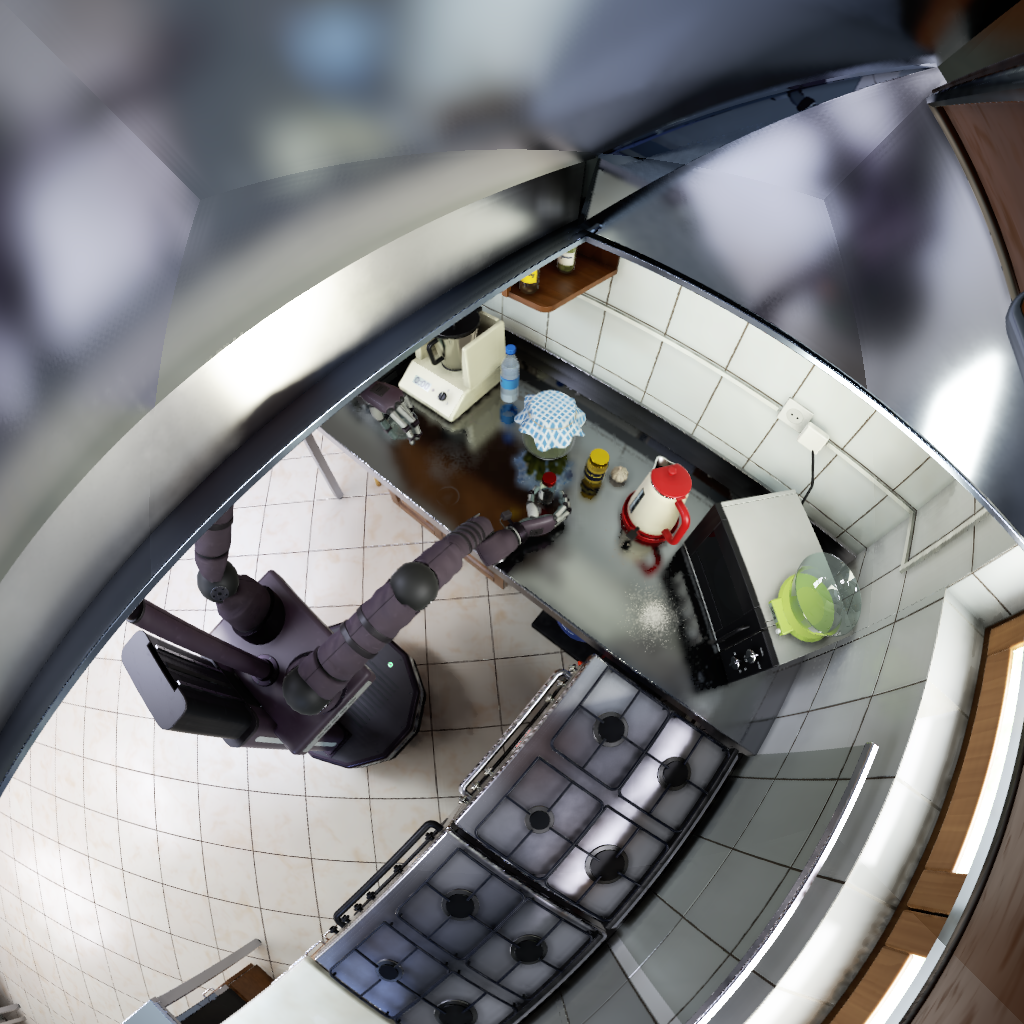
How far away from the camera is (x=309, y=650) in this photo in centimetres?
110.9

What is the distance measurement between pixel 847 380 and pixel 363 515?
221.3 centimetres

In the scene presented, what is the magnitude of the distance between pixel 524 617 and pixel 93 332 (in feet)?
6.92

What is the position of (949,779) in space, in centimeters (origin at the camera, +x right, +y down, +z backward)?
(81.7, 50.0, -47.5)

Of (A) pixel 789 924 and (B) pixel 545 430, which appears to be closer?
(A) pixel 789 924

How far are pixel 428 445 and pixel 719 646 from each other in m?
1.09

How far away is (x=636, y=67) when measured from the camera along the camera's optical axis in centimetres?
7.4

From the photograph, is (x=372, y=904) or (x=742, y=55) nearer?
(x=742, y=55)

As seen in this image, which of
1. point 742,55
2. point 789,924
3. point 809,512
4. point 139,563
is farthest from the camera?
point 809,512

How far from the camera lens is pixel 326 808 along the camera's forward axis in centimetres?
162.3

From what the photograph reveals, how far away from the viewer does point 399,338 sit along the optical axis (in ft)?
1.58

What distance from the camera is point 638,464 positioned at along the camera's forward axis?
1475 millimetres

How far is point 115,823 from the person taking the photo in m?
1.39

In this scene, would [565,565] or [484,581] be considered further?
[484,581]

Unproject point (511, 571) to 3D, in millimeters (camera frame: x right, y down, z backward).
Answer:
(-1, 167, -1287)

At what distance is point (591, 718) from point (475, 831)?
420mm

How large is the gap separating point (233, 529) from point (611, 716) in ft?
7.20

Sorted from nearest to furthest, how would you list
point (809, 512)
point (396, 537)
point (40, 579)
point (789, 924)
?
1. point (40, 579)
2. point (789, 924)
3. point (809, 512)
4. point (396, 537)

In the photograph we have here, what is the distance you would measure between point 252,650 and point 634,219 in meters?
1.30

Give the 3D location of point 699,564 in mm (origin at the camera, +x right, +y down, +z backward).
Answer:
(537, 150, -1243)

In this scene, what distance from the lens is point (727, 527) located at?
3.561ft

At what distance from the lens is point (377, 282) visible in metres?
0.43

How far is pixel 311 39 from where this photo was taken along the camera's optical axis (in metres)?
0.02
